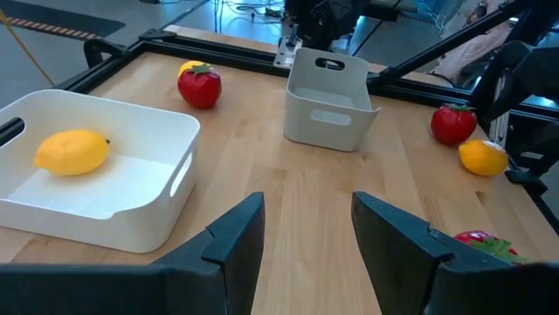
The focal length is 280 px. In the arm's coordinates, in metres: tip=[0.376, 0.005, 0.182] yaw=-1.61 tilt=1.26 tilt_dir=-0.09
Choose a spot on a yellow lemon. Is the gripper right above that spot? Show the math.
Yellow lemon: pixel (72, 150)
Where the gripper would land: below the image
Gap right in the image ≈ -0.223 m
Gap up in the image ≈ 0.171 m
Image right, in the arm's axes = (cos(yaw), sin(yaw)) = (cos(-1.61), sin(-1.61)) = (-0.039, -0.999)
Image up, in the arm's axes = (-sin(yaw), cos(yaw)) = (0.999, -0.039)
Move = gap right · image right + gap up · image up = -0.223 · (-0.039, -0.999) + 0.171 · (0.999, -0.039) = (0.180, 0.216) m
Goal = tip + move = (0.376, 0.005) + (0.180, 0.216) = (0.556, 0.221) m
Length of the move = √(0.180² + 0.216²) = 0.281 m
Lined up (within 0.02 m)? 0.281 ≥ 0.02, so no
